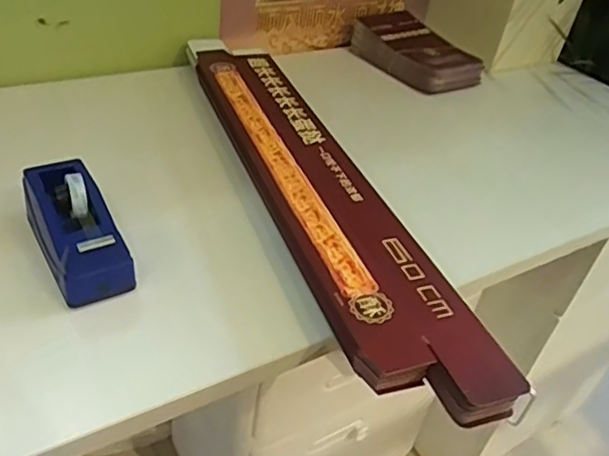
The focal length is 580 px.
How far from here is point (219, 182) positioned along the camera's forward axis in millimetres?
715

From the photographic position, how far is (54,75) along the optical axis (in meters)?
0.851

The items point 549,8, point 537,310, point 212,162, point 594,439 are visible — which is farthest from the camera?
point 594,439

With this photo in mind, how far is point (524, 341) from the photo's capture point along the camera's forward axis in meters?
0.969

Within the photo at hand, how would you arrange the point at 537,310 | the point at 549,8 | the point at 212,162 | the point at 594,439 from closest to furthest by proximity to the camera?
1. the point at 212,162
2. the point at 537,310
3. the point at 549,8
4. the point at 594,439

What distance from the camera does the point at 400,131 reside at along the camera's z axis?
3.751ft

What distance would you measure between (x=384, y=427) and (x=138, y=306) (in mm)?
867

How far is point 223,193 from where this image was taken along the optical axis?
69.7cm

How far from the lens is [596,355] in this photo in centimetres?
129.2

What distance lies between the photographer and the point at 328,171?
26.63 inches

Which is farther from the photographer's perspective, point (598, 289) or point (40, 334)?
point (598, 289)

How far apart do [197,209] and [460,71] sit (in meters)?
0.609

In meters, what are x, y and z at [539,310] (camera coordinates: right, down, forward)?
(0.360, 0.126, 0.905)

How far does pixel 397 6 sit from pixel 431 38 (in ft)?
0.337

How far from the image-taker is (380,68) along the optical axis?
105.6 cm

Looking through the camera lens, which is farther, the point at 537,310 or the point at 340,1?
the point at 340,1

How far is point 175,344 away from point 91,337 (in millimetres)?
73

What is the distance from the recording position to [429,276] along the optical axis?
0.560 metres

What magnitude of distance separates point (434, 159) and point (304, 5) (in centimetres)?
38.2

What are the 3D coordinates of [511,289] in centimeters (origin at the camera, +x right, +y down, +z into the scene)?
(30.6, 9.1, 87.4)

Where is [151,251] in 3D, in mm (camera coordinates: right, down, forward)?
(-162, 25, 608)

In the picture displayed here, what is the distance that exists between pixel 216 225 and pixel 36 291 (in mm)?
204

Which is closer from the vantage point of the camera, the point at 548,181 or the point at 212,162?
the point at 212,162
